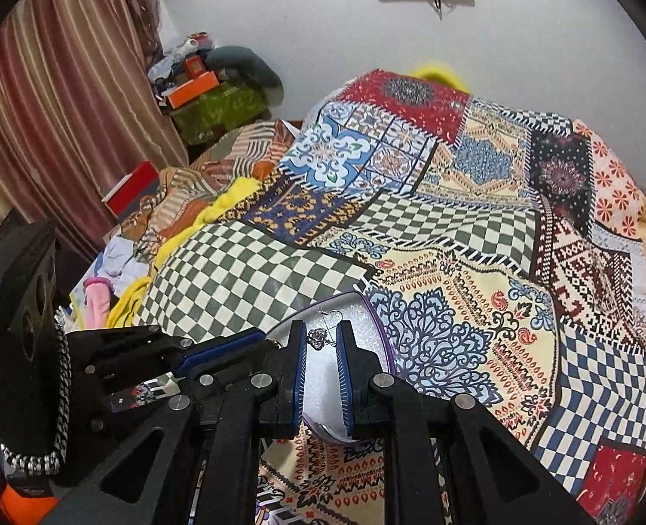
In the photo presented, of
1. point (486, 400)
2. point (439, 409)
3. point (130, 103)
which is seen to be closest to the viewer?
point (439, 409)

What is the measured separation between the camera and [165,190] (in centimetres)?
80.1

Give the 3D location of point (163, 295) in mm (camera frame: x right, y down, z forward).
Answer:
(-180, 37, 261)

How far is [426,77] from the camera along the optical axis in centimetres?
92.3

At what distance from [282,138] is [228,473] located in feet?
3.069

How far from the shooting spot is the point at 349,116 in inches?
16.03

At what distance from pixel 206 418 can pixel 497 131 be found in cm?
58.0

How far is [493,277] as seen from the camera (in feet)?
0.638

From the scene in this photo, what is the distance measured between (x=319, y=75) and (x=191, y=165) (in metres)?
0.831

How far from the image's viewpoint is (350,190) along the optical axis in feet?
1.152

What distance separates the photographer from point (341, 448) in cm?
14.8

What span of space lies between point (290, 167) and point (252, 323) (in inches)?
9.49

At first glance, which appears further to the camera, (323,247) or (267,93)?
(267,93)

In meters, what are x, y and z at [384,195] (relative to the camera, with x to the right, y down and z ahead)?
(0.083, -0.089, 0.341)

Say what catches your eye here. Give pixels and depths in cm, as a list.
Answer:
- silver earring [318, 337]: 18.1 cm
- patchwork bedspread [476, 247]: 21.9 cm
- red box [131, 188]: 89.6 cm

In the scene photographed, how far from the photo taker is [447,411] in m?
0.065

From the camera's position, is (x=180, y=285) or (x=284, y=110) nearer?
(x=180, y=285)

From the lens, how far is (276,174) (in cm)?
35.5
